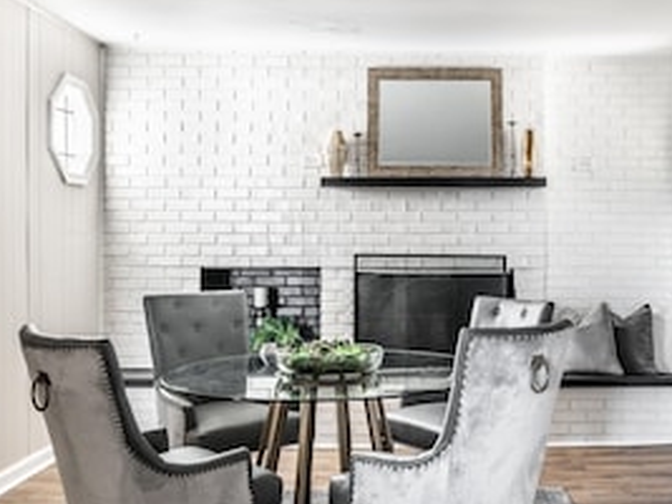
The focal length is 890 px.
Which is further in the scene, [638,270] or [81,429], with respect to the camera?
[638,270]

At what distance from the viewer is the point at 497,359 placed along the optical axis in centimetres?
240

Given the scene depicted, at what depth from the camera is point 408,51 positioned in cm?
562

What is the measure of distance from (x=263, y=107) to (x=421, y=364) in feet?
8.67

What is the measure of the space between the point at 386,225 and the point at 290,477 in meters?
1.83

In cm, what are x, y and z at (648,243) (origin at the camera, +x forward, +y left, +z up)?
(555, -199, 6)

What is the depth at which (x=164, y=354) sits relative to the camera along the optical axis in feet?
13.5

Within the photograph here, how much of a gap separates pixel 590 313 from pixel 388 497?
3.28 meters

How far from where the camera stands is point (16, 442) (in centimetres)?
455

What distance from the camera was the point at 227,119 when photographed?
5.78m

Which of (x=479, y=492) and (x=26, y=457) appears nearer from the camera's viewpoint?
(x=479, y=492)

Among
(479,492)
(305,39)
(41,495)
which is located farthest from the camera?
(305,39)

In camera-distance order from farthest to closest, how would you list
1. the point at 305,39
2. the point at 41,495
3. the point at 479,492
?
the point at 305,39
the point at 41,495
the point at 479,492

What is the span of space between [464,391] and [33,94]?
3.30m

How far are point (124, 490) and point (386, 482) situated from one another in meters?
0.73

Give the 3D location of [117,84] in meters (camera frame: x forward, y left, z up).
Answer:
(5.80, 1.35, 1.03)

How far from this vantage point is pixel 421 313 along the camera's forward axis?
5.55 meters

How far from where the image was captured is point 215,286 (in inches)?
224

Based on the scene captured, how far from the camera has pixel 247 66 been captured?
19.0 ft

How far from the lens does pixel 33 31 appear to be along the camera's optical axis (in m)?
4.83

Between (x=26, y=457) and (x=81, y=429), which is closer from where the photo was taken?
(x=81, y=429)

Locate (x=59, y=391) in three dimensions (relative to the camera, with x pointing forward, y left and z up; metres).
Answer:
(2.50, 0.76, -0.39)

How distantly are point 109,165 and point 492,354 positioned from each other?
395 cm
